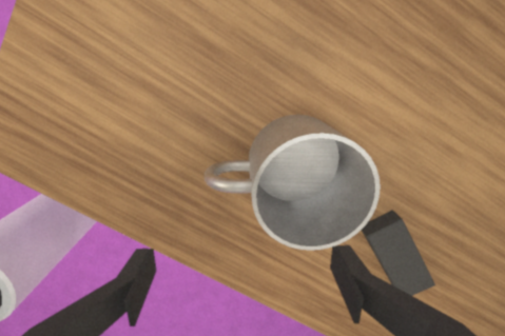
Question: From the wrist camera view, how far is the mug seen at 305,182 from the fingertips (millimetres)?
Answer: 152 millimetres away.

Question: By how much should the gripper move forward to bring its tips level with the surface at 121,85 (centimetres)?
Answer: Roughly 14.5 centimetres ahead of the tips.

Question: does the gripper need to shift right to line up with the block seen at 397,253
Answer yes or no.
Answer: Yes

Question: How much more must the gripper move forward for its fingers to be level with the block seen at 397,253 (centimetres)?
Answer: It's 11.9 centimetres.

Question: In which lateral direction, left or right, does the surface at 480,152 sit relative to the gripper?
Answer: Hmm, right.

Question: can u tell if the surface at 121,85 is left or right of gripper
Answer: Left, judging by the image.

